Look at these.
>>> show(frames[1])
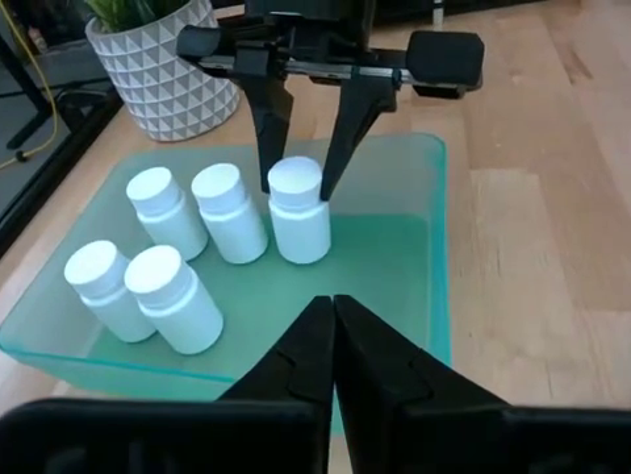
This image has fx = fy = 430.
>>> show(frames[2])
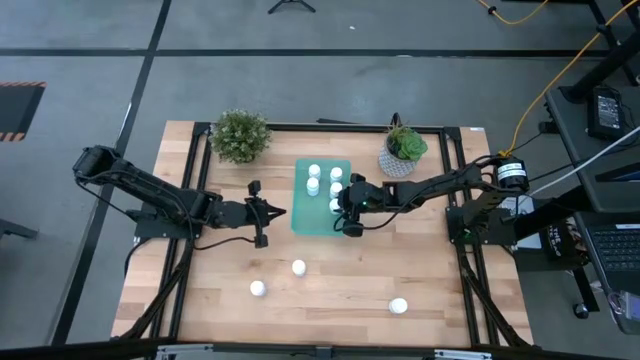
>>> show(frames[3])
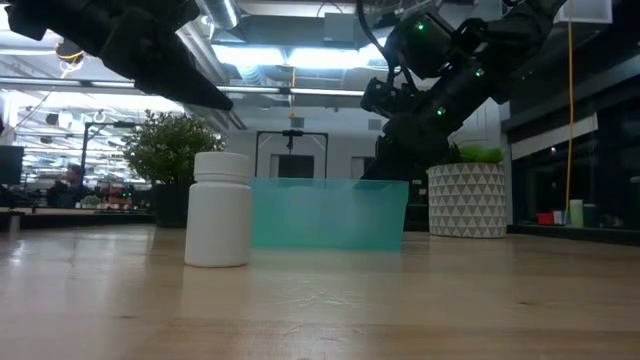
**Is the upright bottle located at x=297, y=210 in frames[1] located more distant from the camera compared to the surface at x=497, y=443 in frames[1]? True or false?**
True

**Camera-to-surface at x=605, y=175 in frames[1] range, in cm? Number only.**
32.6

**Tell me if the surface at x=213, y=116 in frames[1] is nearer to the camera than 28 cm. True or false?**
False

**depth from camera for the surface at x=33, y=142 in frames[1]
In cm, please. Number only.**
233.9

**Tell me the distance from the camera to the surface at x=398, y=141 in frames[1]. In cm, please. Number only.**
29.0

